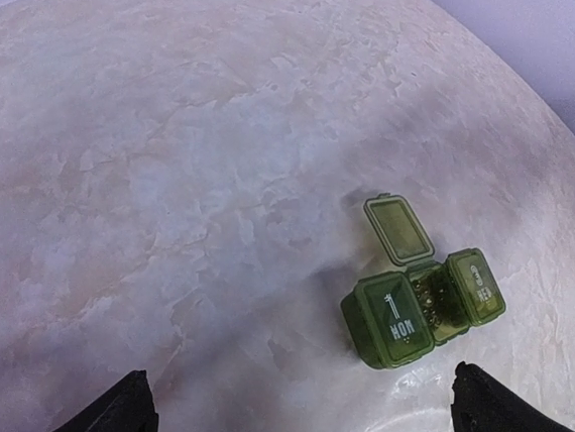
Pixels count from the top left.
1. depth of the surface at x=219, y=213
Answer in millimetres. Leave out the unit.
172
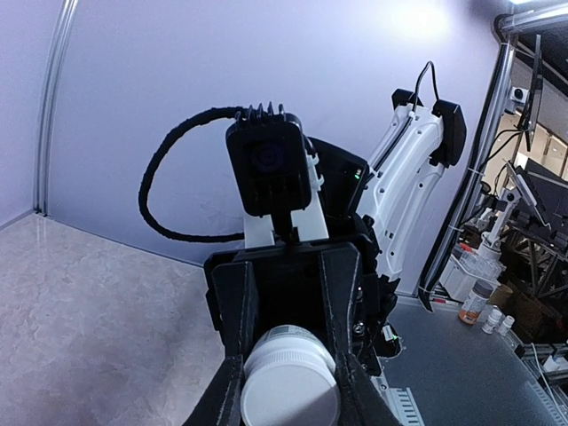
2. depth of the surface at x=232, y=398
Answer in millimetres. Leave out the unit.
69
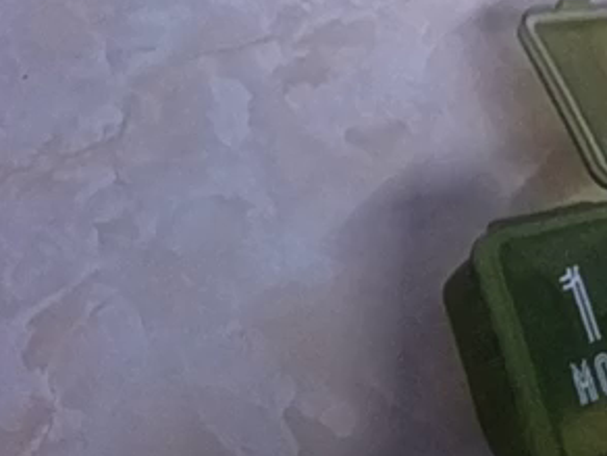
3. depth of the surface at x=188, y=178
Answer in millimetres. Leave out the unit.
125
